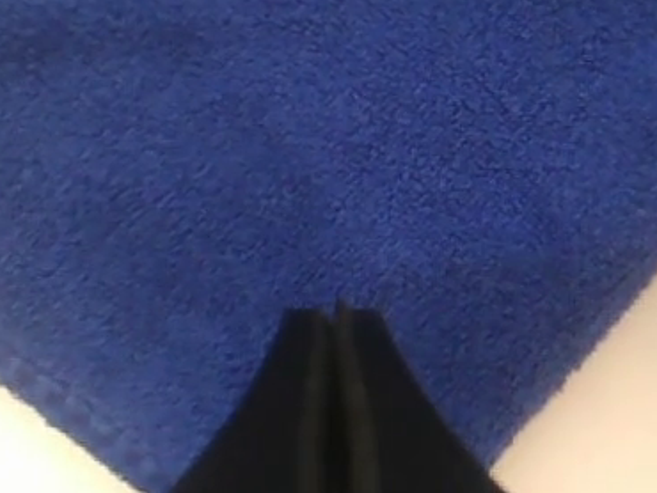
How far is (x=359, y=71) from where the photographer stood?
0.135m

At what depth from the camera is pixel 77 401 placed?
14.0 centimetres

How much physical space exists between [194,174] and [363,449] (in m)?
0.064

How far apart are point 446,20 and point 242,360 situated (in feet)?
0.207

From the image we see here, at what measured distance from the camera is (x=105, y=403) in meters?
0.141

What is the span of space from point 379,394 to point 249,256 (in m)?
0.050

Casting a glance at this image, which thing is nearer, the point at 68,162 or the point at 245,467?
the point at 245,467

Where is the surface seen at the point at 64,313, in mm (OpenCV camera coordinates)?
(-41, 10, 137)

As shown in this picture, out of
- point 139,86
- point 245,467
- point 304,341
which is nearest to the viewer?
point 245,467

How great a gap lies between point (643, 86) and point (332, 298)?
0.060 metres

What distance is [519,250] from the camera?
0.141m

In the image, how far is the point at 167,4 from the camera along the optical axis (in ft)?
0.426

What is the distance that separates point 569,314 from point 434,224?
0.027 metres

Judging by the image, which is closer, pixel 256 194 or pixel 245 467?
pixel 245 467

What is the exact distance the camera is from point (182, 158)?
0.134 meters

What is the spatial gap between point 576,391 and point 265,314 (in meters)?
0.054

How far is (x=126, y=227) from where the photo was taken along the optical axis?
136 millimetres

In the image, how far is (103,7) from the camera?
129 millimetres

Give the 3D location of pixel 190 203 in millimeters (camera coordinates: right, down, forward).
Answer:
(-21, -7, 136)

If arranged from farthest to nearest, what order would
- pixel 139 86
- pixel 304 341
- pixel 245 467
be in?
pixel 139 86
pixel 304 341
pixel 245 467

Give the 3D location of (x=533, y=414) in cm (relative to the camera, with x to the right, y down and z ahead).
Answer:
(3.4, 2.7, 15.0)

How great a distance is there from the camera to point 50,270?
5.35 inches

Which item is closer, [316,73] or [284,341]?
[284,341]
